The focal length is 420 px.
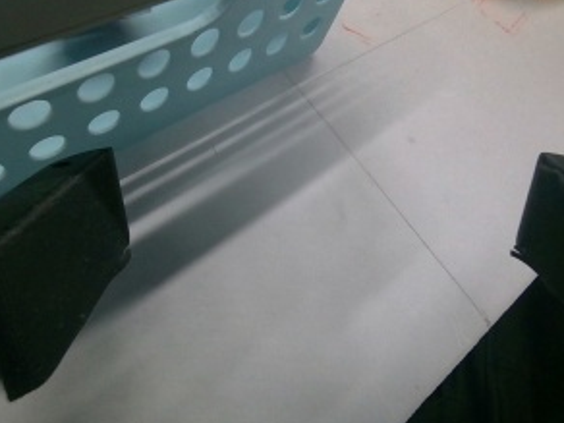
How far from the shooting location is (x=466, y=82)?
182 mm

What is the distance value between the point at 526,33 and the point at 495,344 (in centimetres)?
15.8

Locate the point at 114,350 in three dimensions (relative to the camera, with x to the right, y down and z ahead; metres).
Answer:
(-0.044, 0.037, 0.113)

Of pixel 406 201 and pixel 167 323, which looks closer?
pixel 167 323

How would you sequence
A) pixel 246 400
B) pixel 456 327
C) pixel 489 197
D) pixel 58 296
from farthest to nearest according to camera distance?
1. pixel 489 197
2. pixel 456 327
3. pixel 246 400
4. pixel 58 296

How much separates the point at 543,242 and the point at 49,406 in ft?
0.391

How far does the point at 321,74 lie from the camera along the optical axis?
0.164 metres

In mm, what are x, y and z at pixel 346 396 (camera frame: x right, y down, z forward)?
(19, 54, 121)

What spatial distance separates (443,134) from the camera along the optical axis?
167mm

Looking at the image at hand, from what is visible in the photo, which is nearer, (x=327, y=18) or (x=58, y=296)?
(x=58, y=296)

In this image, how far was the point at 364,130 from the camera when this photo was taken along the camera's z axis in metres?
0.159

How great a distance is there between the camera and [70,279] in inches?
2.82

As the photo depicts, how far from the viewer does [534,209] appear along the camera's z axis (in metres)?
0.082

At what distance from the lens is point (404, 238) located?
0.145 metres

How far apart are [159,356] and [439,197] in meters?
0.110

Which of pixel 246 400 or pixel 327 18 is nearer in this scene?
pixel 246 400

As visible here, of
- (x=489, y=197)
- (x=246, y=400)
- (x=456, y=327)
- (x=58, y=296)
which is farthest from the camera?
(x=489, y=197)

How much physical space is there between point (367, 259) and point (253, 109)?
0.067m

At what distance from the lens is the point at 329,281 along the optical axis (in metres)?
0.133

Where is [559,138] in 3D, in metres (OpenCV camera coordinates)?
(0.123, -0.033, 0.181)

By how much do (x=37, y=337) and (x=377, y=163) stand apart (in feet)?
0.398

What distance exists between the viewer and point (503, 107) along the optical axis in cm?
18.1

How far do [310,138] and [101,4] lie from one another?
0.317ft
